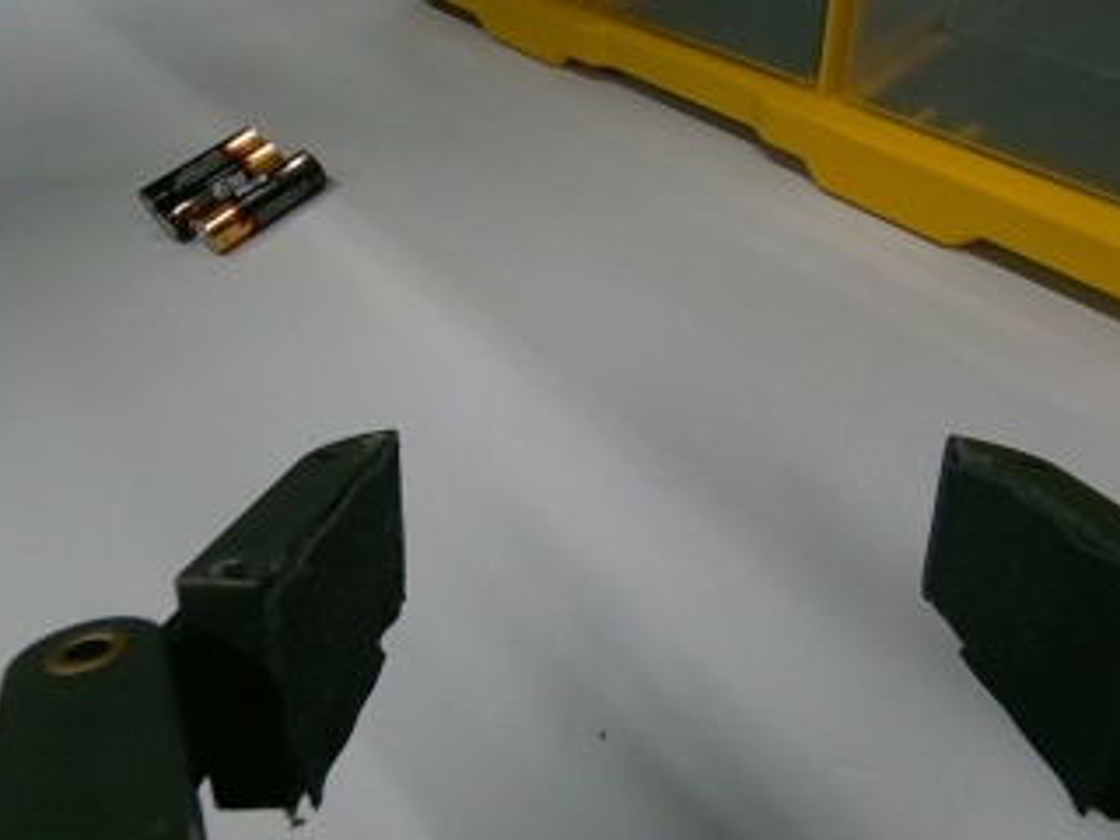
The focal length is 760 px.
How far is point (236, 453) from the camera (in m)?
0.205
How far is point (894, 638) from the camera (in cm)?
15.4
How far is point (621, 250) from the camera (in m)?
0.245
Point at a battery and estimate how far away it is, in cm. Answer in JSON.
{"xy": [299, 180], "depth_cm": 27.7}
